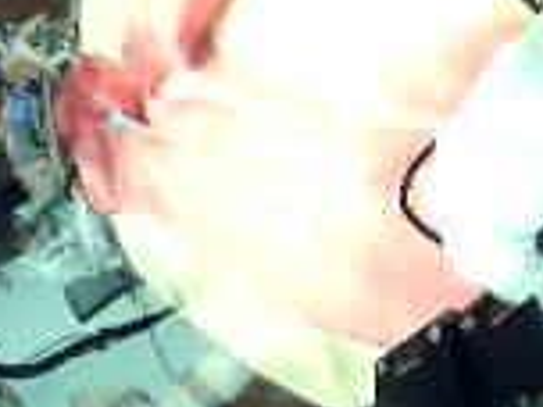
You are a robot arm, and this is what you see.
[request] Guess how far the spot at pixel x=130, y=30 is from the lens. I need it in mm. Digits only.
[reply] 314
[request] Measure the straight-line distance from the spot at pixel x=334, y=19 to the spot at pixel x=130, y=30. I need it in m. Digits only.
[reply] 0.320
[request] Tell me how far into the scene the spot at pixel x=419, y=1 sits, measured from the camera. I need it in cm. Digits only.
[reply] 9.3
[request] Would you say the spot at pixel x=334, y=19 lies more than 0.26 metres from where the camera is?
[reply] No.
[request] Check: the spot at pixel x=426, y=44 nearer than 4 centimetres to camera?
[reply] No.
